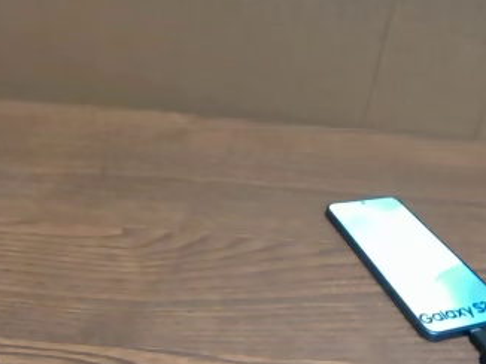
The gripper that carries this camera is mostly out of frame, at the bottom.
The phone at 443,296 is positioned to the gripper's right.
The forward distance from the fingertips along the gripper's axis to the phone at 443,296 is 8 inches.
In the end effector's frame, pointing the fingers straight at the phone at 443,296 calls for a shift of 6 inches to the right and 6 inches down.
